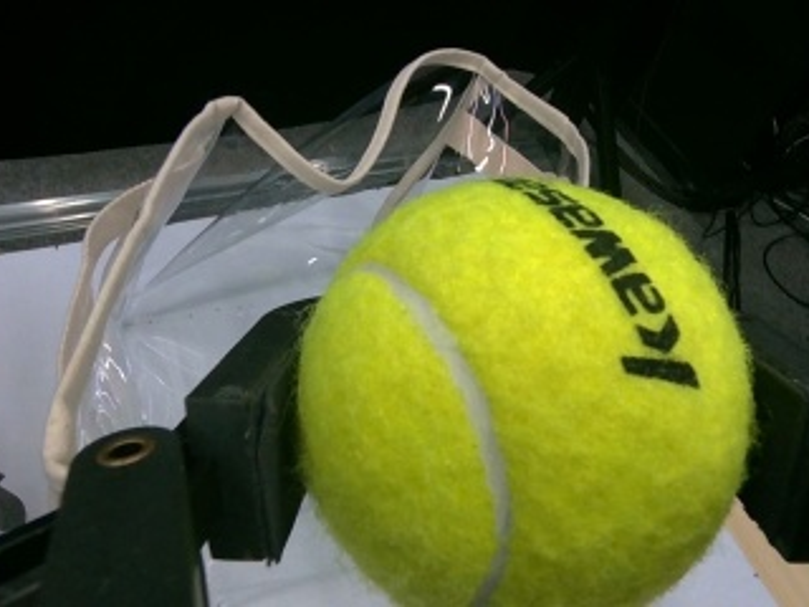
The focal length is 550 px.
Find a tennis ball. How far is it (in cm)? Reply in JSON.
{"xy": [524, 405], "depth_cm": 5.7}
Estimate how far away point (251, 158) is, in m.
1.33
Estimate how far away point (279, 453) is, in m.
0.07
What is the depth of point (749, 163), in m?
1.58
